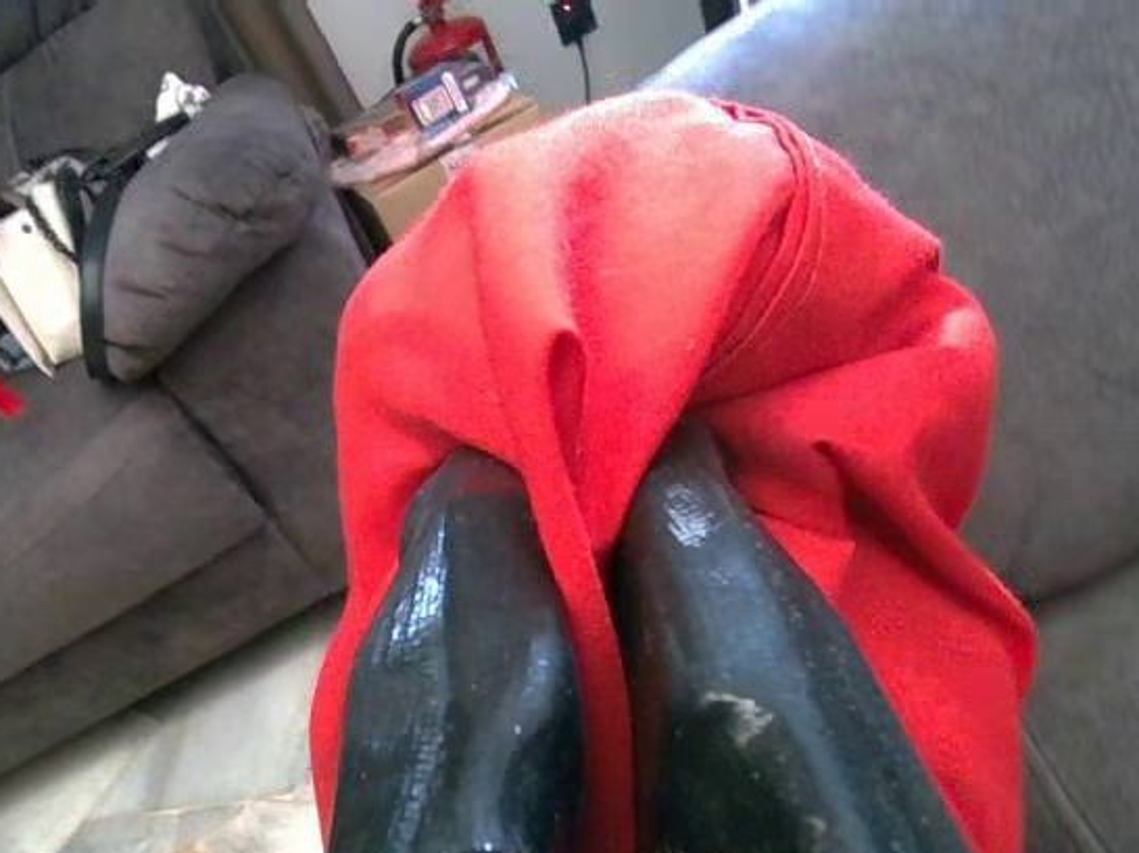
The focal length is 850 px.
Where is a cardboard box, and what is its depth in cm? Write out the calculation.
Position in the image: (403, 197)
Edge pixels: (376, 213), (520, 95)
Span in pixels = √((520 − 376)² + (213 − 95)²) = 186 px
Actual span ≈ 20.4 cm
Distance from the camera = focal length × actual span / span in pixels = 850 × 20.4 / 186 = 93.2 cm
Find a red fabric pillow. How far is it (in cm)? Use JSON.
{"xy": [645, 259], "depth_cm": 7.5}
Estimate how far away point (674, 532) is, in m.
0.063
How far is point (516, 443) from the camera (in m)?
0.066
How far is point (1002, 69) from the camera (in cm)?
24.1
